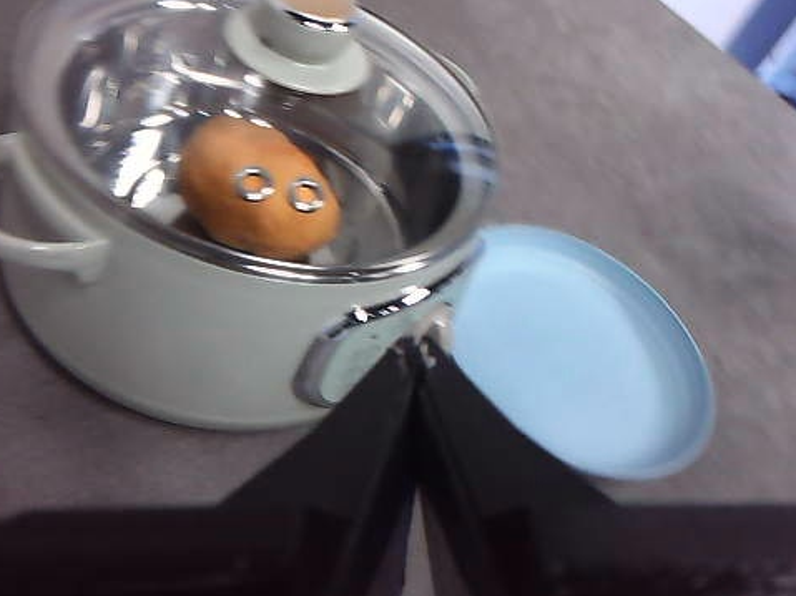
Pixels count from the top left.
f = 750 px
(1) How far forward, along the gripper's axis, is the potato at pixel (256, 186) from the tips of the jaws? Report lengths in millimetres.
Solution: about 247 mm
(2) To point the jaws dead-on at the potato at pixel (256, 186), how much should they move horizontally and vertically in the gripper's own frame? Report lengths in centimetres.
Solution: 8.0 cm left and 5.1 cm down
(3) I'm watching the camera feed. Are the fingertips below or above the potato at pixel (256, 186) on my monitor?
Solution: below
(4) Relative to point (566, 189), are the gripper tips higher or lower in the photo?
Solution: lower
